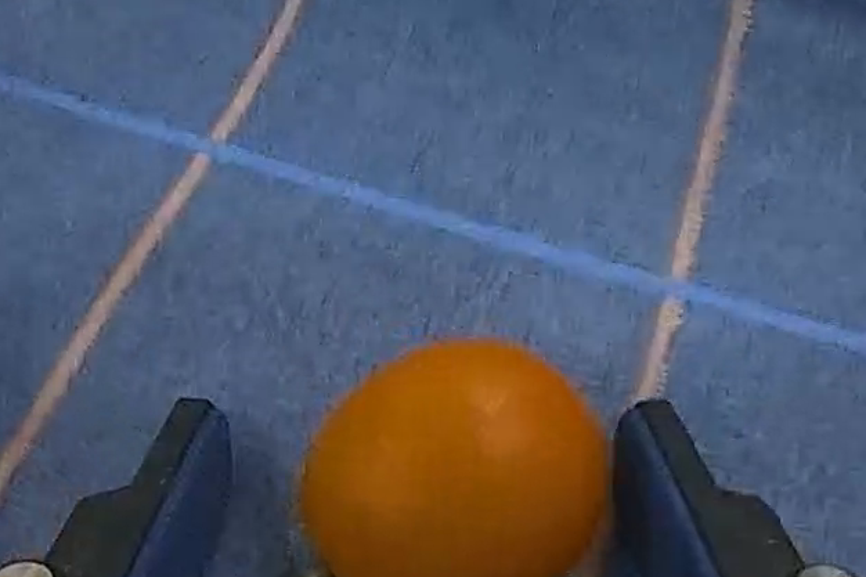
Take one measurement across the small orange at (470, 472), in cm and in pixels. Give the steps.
Real size ≈ 3.8 cm
Endpoints: (326, 567), (582, 400)
Size in pixels = √((582 − 326)² + (567 − 400)²) = 306 px
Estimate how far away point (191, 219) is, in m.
0.151
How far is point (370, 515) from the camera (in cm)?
9.5
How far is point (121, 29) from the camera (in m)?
0.180
